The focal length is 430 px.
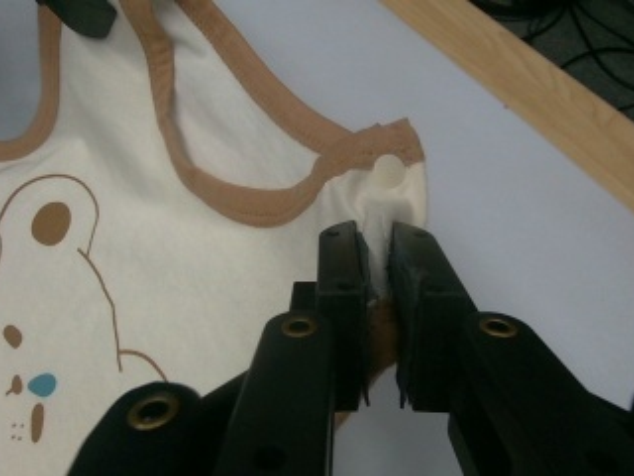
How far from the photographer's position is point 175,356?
0.213m

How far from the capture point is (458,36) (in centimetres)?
38.2

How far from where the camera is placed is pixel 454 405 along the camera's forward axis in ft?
0.248

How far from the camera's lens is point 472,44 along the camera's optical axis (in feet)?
1.236

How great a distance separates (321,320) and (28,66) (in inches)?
13.82

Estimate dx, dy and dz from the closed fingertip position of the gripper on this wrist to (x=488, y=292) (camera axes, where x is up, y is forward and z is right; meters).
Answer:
(-0.023, 0.119, 0.081)

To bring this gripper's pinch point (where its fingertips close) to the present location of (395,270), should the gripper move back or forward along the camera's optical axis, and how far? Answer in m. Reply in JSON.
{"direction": "back", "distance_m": 0.018}

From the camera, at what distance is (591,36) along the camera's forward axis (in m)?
1.380

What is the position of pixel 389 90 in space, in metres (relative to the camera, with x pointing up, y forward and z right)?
(0.107, 0.310, 0.053)

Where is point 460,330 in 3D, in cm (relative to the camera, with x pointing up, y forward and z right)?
(-1.6, 7.3, 2.5)

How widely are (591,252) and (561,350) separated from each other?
6.7 centimetres

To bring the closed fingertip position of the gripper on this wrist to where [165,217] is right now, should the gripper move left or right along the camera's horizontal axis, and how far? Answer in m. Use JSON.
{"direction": "left", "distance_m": 0.095}

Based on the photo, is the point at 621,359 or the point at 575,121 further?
the point at 575,121

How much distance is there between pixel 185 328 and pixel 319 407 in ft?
0.579

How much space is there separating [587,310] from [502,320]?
7.69 inches

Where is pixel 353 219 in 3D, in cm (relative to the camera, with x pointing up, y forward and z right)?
(0.5, 12.0, 1.0)

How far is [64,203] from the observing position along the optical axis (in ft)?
0.840

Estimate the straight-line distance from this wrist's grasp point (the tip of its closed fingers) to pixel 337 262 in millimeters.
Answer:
25

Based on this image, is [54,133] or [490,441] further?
[54,133]

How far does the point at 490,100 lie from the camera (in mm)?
309

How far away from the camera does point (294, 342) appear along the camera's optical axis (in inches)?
2.69

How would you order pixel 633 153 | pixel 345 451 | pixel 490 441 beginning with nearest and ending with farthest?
pixel 490 441, pixel 345 451, pixel 633 153

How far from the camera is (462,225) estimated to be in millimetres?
253

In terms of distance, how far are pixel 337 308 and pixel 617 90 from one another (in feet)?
5.084

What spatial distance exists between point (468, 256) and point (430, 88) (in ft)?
0.459

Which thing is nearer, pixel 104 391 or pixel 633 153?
pixel 104 391

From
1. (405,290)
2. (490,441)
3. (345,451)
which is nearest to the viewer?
(490,441)
